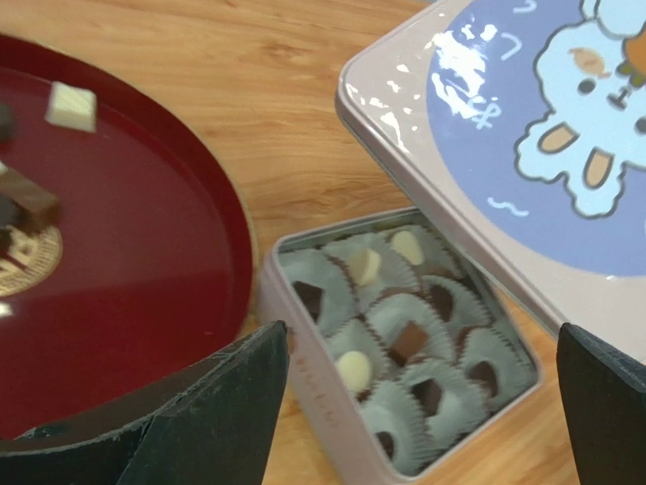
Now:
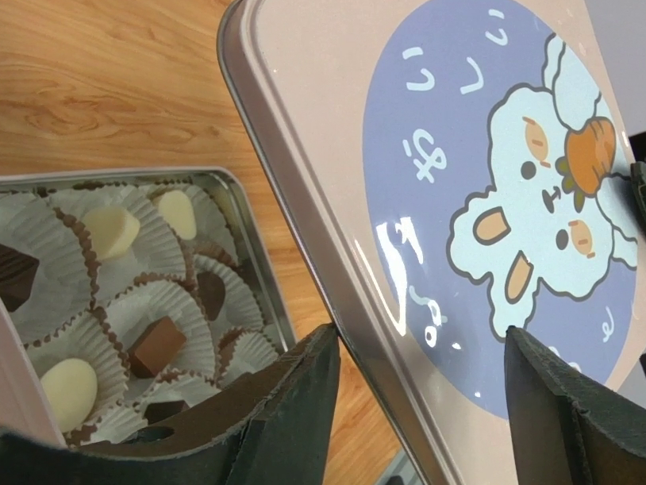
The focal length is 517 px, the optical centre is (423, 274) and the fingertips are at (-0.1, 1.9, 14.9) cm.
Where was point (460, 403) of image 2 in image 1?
[551, 266]
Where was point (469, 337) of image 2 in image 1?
[553, 220]
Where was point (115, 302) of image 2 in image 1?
[372, 310]
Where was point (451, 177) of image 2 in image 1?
[508, 118]
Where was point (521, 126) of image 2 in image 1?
[568, 58]
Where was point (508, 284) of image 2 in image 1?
[586, 176]
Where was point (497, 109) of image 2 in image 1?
[540, 56]
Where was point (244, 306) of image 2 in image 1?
[471, 309]
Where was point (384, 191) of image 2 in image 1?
[452, 148]
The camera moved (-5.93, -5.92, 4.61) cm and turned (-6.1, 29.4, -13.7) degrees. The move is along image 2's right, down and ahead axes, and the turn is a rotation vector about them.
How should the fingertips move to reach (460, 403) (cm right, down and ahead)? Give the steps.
Same point in image 1: (551, 266)
Lens distortion: small
With the camera's turn undone = (551, 266) rotated by (6.1, -29.4, 13.7) degrees = (287, 208)
Disparity in y = 208 − 403 = -195 px
Pixels from centre = 208 − 274 = -66 px
Depth = (focal length × move down − pixels from centre × move ahead) ÷ disparity = (517 × (-5.92) − (-66) × 4.61) ÷ (-195) = (-3060.64 − (-304.26)) ÷ (-195) = -2756.38 ÷ (-195) = 14.1 cm
Right of the camera = (x − centre x) × depth ÷ focal length = (460 − 423) × 14.1 ÷ 517 = 1.0 cm
Down from the camera = (y − centre y) × depth ÷ focal length = (403 − 274) × 14.1 ÷ 517 = 3.5 cm
From the fingertips = (right, down, depth) − fingertips = (1.0, 3.5, 14.1) − (-0.1, 1.9, 14.9) = (1.1, 1.6, -0.8) cm
Between the fingers? yes
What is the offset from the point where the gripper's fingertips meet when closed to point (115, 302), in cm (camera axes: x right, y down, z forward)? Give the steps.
Same point in image 1: (372, 310)
Lens distortion: small
With the camera's turn undone = (372, 310) rotated by (6.1, -29.4, 13.7) degrees = (61, 203)
Disparity in y = 203 − 302 = -99 px
Pixels from centre = 203 − 274 = -71 px
Depth = (focal length × move down − pixels from centre × move ahead) ÷ disparity = (517 × (-5.92) − (-71) × 4.61) ÷ (-99) = (-3060.64 − (-327.31)) ÷ (-99) = -2733.33 ÷ (-99) = 27.6 cm
Right of the camera ≈ -16.6 cm
Down from the camera ≈ 1.5 cm
From the fingertips = (right, down, depth) − fingertips = (-16.6, 1.5, 27.6) − (-0.1, 1.9, 14.9) = (-16.5, -0.4, 12.7) cm
Between the fingers? no
